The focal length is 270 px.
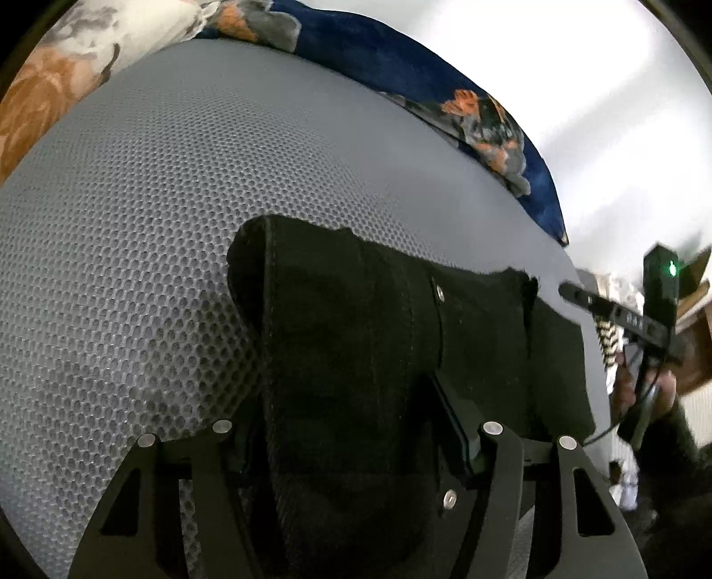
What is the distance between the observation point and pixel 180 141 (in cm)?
13.6

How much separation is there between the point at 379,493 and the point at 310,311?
0.233 feet

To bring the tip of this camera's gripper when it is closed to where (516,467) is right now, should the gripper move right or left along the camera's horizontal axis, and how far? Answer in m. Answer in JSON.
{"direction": "right", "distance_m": 0.045}

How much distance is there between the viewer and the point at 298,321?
0.08m

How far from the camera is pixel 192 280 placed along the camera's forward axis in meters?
0.12

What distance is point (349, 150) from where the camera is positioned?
228mm

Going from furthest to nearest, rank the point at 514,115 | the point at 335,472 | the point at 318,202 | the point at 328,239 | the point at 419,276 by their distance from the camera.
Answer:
the point at 514,115, the point at 318,202, the point at 419,276, the point at 328,239, the point at 335,472

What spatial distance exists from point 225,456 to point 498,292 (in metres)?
0.26

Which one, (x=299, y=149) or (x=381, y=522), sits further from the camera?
(x=299, y=149)

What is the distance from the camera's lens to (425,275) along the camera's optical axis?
152 mm

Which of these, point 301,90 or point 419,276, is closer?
point 419,276

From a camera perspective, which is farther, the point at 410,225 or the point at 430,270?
the point at 410,225

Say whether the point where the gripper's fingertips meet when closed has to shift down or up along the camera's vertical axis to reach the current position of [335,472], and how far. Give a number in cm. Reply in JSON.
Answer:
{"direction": "down", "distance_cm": 1.9}

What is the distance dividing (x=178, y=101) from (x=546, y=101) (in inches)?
27.77

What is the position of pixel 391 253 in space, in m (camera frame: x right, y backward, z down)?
(0.018, -0.138, -0.023)

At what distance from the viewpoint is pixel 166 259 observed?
0.364 feet

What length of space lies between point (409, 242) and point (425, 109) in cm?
31.5

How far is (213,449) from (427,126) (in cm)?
49.1

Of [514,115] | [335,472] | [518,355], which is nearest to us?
[335,472]

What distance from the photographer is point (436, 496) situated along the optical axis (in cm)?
10.4

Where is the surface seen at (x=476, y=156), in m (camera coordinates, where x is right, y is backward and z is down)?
(0.235, -0.442, -0.277)

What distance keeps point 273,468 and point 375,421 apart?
40 millimetres

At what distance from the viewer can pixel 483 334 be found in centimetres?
19.1

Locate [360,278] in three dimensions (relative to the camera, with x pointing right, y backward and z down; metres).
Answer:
(0.002, -0.103, -0.008)

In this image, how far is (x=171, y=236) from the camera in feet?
0.38

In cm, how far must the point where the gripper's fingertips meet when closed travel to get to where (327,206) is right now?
11.3

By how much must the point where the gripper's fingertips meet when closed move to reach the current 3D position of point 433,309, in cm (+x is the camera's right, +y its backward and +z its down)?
(4.2, -1.3, -2.9)
